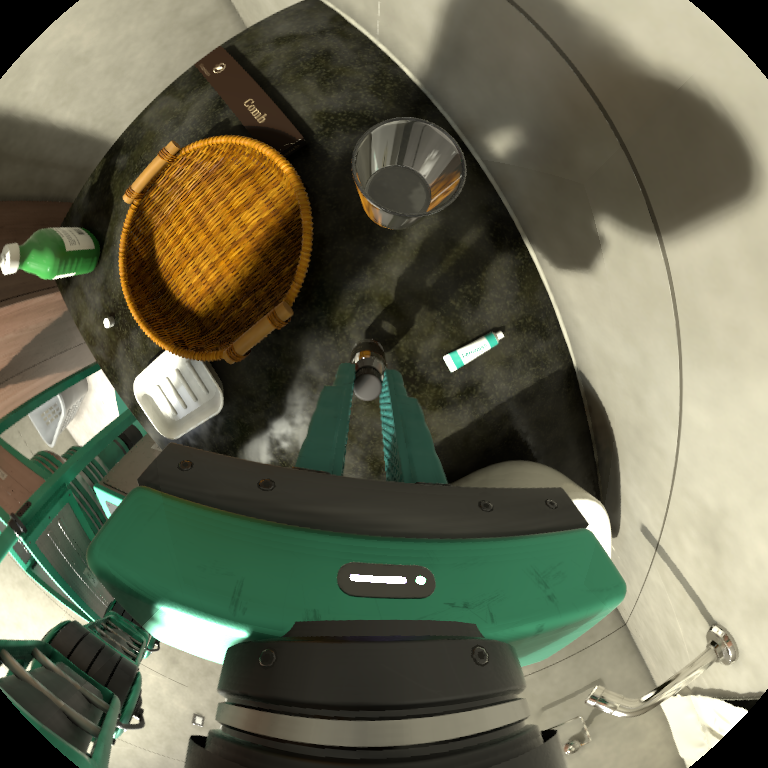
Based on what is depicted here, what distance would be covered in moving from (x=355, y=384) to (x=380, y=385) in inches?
0.67

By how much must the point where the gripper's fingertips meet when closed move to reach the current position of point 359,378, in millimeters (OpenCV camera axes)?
(-5, -2, -8)

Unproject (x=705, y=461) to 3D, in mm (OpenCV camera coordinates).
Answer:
(246, 59, 123)

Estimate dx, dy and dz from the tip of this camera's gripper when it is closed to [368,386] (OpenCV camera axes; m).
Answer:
(0.001, 0.003, -0.006)

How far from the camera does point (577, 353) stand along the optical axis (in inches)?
11.23

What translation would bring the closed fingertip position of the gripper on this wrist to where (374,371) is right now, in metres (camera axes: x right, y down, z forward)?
(0.005, -0.007, -0.001)

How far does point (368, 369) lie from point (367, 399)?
0.021 m

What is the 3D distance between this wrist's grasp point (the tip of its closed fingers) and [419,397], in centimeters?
11.3

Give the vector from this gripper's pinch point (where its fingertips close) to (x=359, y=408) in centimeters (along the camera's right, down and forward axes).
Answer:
(-1.5, 2.7, 10.3)

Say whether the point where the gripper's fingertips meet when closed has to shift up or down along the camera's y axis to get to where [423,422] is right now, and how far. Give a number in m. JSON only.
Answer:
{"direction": "down", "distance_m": 0.020}

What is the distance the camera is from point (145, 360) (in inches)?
10.83

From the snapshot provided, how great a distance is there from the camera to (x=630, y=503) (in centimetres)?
29.0

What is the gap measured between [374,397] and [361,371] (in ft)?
0.067

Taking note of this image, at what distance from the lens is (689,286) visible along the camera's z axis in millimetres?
94

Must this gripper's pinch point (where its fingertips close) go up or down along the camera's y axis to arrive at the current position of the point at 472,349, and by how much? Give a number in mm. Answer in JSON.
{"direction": "up", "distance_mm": 33}

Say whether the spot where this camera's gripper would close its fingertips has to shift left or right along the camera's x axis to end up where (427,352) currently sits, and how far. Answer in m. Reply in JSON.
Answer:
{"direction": "right", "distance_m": 0.055}

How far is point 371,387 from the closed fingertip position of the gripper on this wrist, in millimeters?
7

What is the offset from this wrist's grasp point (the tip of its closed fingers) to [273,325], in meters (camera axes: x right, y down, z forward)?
(-0.074, -0.044, 0.006)

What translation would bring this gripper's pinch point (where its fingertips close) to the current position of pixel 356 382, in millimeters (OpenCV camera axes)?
(-7, 0, -7)

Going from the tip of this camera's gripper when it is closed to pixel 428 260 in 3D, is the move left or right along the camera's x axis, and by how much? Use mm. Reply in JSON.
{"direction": "right", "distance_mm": 53}
